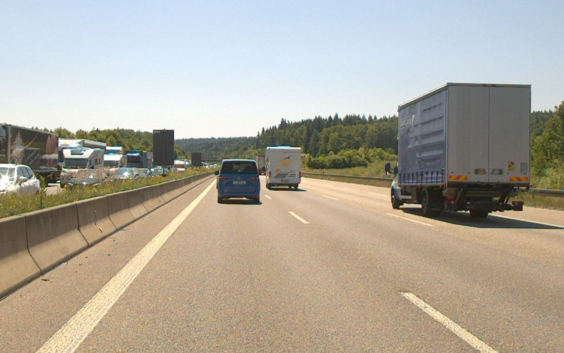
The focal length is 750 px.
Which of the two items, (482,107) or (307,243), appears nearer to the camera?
(307,243)

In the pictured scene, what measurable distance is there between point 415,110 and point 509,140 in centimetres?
529

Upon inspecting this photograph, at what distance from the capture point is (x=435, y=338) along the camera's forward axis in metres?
7.00

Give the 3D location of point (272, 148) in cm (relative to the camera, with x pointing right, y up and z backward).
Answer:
(-69, 189, -5282)

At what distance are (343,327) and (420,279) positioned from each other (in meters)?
3.69

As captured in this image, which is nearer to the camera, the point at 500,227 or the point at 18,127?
the point at 500,227

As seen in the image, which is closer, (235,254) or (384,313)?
(384,313)

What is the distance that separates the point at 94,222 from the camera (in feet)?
49.4

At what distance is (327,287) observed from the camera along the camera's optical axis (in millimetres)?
9837

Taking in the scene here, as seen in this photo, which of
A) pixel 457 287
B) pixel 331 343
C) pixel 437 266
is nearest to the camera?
pixel 331 343

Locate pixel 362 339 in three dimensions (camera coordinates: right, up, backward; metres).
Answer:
(0.74, -1.43, -6.98)

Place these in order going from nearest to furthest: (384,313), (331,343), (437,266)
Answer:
(331,343) < (384,313) < (437,266)

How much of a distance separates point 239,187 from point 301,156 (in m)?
22.3

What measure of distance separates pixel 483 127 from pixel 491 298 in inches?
519

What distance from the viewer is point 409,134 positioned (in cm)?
2723

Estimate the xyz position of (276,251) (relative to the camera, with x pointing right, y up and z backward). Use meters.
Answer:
(-0.12, -1.33, -14.04)

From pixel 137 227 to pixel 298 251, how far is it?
20.5 ft

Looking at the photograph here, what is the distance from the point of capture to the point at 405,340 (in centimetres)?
695

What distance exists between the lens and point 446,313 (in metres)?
8.24

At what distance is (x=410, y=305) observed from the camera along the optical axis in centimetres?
868

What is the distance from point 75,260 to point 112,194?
709 cm

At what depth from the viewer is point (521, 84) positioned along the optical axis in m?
21.9

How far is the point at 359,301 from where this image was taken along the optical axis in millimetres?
8916
